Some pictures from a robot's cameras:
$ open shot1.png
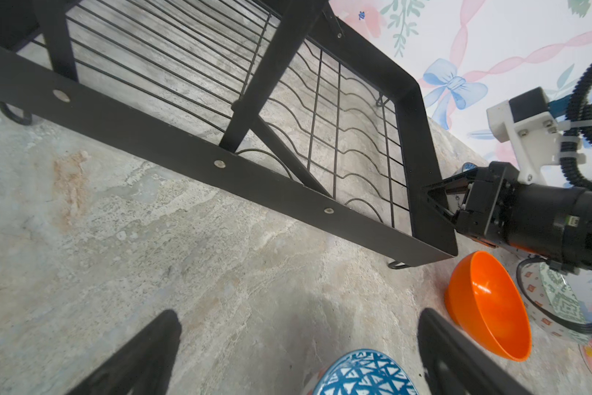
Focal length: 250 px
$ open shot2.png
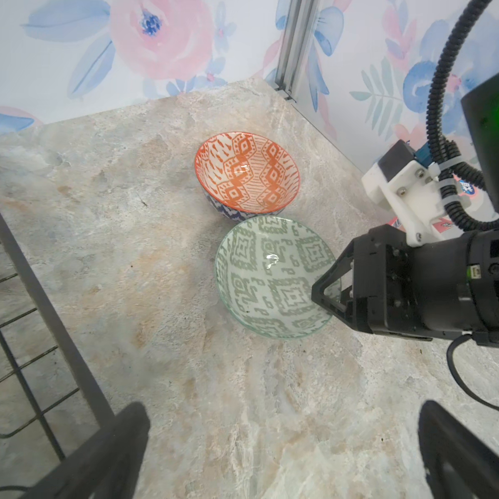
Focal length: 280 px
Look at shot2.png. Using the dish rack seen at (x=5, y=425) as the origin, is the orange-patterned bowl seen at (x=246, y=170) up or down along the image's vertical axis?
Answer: Up
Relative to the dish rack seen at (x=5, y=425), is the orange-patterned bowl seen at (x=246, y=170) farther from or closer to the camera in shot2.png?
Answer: Farther
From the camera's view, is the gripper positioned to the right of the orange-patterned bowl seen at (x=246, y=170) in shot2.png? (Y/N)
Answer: Y
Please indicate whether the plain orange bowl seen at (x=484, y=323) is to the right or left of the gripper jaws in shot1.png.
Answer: Right
